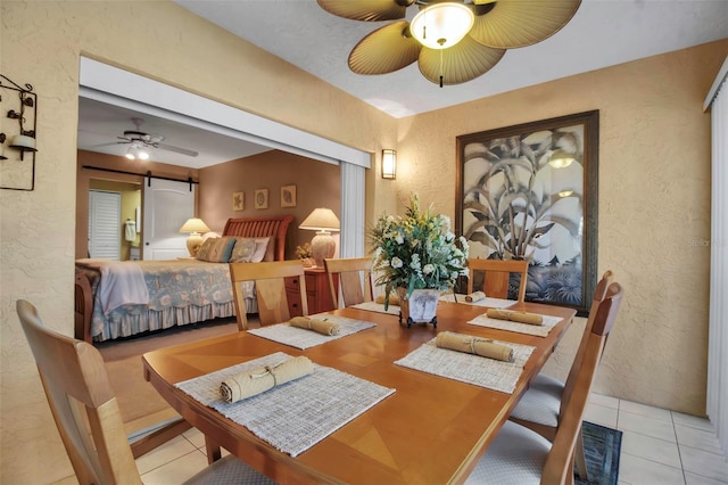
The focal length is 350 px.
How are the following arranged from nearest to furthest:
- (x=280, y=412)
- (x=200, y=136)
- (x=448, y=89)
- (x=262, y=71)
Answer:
(x=280, y=412)
(x=262, y=71)
(x=448, y=89)
(x=200, y=136)

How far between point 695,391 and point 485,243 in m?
1.75

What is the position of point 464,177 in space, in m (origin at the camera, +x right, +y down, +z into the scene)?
(0.99, -0.64, 3.39)

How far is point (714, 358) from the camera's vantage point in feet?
7.07

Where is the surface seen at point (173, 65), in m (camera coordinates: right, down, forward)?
(-1.12, -1.04, 2.04)

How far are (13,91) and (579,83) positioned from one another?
3.59 meters

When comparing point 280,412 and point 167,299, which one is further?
point 167,299

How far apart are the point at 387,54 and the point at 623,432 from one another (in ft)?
8.64

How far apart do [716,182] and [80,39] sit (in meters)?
3.69

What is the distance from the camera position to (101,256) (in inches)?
278

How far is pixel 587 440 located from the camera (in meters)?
2.08

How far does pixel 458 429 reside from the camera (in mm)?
715

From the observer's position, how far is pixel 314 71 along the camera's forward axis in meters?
2.80

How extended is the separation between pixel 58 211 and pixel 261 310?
42.3 inches

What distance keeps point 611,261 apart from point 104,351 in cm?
459

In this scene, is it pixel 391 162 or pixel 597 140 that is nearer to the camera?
pixel 597 140

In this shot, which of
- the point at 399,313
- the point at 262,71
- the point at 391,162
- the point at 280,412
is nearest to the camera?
the point at 280,412

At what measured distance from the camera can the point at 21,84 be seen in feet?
5.10

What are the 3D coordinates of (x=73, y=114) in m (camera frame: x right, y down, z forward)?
(-1.44, -0.63, 1.71)

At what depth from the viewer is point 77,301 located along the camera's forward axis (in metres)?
3.47

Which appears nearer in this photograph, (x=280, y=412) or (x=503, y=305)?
(x=280, y=412)

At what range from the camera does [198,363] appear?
1056 mm

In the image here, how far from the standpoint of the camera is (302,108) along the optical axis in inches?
111
